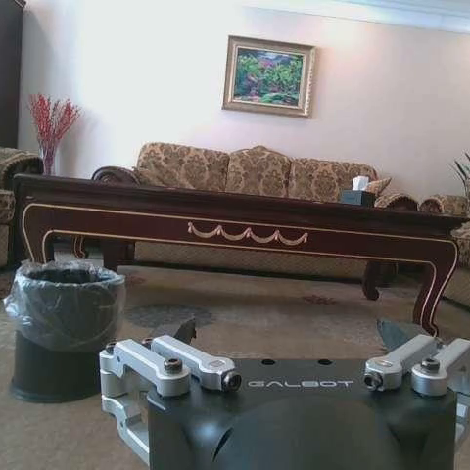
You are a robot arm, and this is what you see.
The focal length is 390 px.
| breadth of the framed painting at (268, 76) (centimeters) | 80.1 |
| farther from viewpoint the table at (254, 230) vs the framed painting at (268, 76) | framed painting |
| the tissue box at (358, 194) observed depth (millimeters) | 1786 |
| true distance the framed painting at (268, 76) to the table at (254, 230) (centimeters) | 248.9 |
